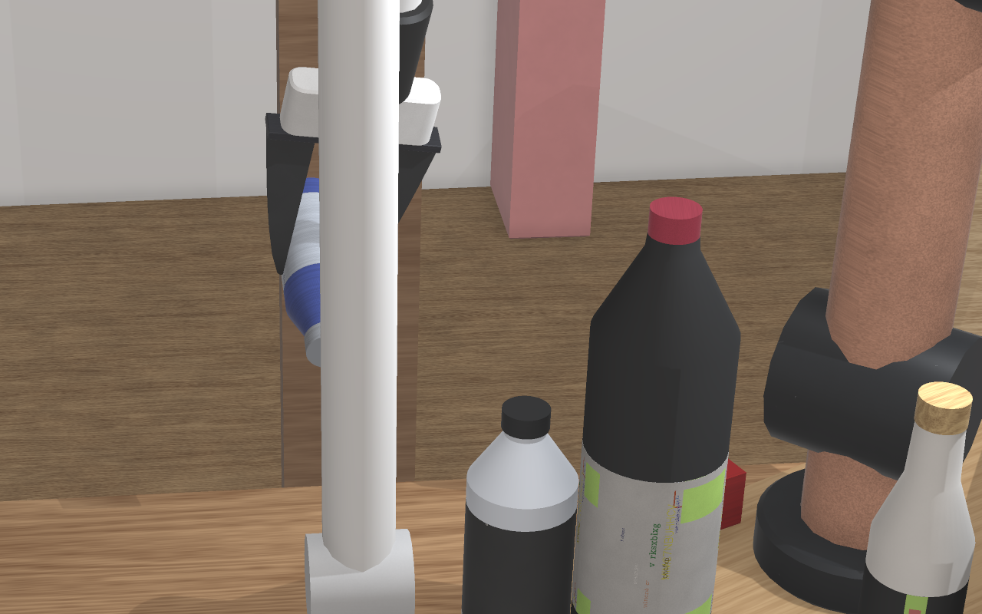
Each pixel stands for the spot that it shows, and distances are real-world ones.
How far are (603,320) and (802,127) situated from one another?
9.914 ft

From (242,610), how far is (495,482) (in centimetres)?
20.5

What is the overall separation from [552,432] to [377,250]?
87.92 inches

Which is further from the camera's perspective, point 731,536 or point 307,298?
point 731,536

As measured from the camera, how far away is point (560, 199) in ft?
12.583

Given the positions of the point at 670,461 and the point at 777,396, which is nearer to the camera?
the point at 670,461

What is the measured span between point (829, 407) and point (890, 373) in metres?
0.045

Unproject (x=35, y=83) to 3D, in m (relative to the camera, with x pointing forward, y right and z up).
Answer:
(3.804, -0.843, 0.414)

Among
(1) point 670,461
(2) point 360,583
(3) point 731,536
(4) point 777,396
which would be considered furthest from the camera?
(3) point 731,536

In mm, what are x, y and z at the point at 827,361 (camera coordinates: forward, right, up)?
(1309, 214, -34)

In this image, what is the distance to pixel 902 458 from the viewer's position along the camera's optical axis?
1295 mm

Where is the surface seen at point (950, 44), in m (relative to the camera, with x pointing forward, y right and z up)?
(1.199, 0.268, 0.153)

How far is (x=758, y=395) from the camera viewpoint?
11.082ft

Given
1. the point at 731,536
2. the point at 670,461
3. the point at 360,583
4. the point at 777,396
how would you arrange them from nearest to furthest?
1. the point at 360,583
2. the point at 670,461
3. the point at 777,396
4. the point at 731,536

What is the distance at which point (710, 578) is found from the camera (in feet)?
4.119

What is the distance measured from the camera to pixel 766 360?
3.485 m

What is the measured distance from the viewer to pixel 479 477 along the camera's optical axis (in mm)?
1255

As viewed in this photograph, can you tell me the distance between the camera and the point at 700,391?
1.172 meters

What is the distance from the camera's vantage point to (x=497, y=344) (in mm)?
3497

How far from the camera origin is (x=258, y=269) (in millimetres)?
3715

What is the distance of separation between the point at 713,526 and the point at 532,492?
110 mm

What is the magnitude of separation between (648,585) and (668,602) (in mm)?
19
